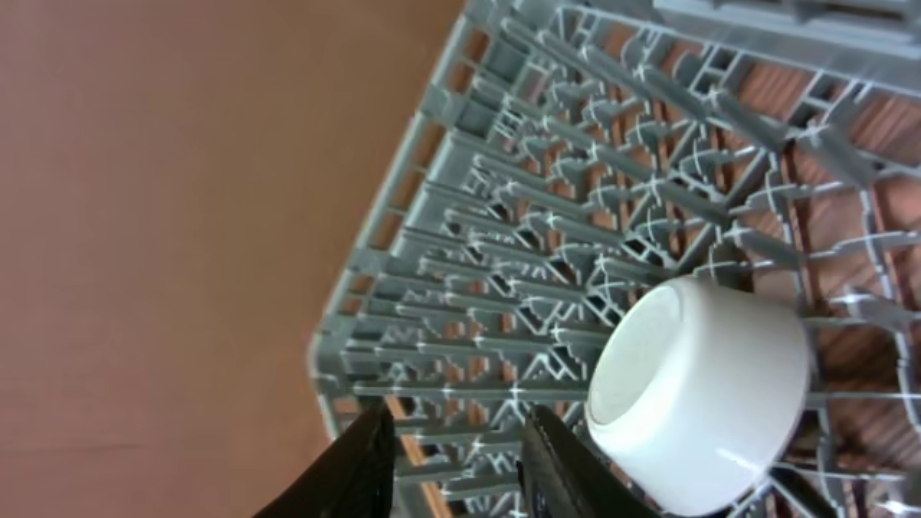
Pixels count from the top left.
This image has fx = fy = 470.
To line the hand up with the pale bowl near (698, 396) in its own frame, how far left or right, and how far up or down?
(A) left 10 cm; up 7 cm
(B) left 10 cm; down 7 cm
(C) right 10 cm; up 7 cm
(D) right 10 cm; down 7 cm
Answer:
D
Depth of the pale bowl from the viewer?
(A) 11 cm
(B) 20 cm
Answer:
B
